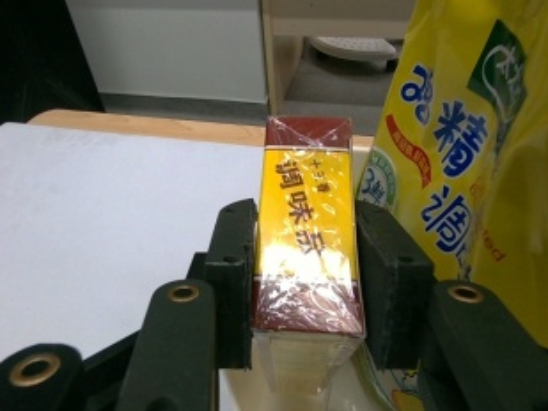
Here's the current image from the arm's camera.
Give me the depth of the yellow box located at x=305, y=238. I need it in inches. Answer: 3.7in
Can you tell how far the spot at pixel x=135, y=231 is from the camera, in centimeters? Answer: 30.0cm
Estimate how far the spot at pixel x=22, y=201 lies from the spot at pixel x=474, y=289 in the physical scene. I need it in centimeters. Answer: 36.9cm
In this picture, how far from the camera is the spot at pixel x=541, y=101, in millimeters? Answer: 84mm
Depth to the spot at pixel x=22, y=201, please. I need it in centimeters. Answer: 33.3cm
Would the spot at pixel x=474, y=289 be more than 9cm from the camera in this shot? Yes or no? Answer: No
